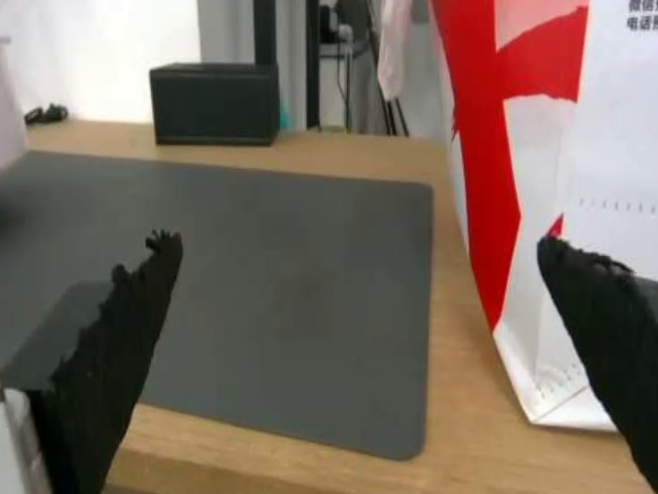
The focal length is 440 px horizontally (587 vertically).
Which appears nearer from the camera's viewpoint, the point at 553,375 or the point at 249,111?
the point at 553,375

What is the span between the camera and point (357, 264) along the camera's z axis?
13.27 inches

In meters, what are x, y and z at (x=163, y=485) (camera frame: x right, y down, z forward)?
(-0.073, 0.079, 0.191)

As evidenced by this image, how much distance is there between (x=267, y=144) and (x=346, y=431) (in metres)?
0.58

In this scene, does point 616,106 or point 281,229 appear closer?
point 616,106

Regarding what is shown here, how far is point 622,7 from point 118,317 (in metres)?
0.21

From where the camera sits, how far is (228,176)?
0.55m

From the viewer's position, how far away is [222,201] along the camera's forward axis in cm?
46.3

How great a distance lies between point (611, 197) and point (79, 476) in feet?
0.70

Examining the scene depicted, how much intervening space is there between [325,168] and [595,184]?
1.392 feet

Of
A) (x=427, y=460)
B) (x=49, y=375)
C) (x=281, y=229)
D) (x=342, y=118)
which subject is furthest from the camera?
(x=342, y=118)

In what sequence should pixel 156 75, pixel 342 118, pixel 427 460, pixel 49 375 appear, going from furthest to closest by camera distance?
pixel 342 118 → pixel 156 75 → pixel 427 460 → pixel 49 375

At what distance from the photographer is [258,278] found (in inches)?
12.48

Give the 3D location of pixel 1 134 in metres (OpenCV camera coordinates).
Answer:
(-0.295, -0.076, 0.388)

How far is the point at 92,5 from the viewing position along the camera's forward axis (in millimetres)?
863

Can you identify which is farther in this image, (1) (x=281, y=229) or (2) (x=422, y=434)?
(1) (x=281, y=229)

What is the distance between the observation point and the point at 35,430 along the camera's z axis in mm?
75

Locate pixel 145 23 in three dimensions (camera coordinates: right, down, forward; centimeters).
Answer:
(-36.3, -33.1, 85.5)

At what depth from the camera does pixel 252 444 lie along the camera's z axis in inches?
7.52

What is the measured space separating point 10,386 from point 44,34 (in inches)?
41.17

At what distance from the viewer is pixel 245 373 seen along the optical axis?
0.753 feet

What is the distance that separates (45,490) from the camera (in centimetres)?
7.4

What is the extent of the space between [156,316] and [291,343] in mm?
145
